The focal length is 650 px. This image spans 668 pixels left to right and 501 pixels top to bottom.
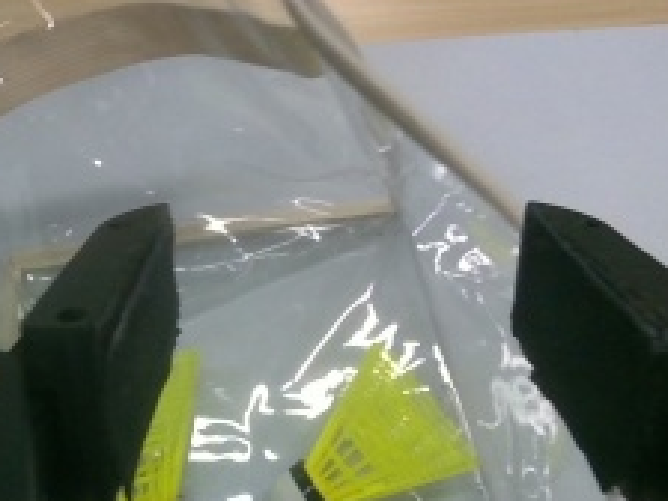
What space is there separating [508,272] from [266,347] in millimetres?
136

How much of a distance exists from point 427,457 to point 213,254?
13.6 centimetres

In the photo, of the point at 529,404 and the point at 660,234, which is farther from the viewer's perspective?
the point at 660,234

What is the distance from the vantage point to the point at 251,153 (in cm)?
34.9

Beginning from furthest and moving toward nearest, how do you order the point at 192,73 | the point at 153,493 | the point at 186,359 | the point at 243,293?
1. the point at 192,73
2. the point at 243,293
3. the point at 186,359
4. the point at 153,493

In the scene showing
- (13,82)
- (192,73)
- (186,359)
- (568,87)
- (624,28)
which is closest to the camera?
(13,82)

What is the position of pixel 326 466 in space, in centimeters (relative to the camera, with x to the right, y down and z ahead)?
(-0.4, 9.0, 27.6)

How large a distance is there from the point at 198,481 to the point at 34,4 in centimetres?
31.0

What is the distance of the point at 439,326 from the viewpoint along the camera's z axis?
33.1cm

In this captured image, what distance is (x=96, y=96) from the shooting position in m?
0.346

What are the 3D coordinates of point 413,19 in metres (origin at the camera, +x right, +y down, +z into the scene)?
(0.054, -0.161, 0.448)

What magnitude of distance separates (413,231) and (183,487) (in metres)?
0.171

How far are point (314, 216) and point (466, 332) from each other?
0.097 m

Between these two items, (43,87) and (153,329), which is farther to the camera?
(43,87)

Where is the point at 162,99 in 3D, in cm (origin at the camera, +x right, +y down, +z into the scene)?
(-9.7, -8.5, 35.4)

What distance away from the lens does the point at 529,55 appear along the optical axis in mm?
423

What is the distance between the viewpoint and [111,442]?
2.80 inches

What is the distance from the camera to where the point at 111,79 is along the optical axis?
352 millimetres

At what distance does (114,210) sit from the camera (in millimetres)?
320

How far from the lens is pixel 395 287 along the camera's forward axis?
0.335 m

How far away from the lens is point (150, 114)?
0.348m

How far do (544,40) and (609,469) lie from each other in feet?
1.317

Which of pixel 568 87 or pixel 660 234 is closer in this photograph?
pixel 660 234
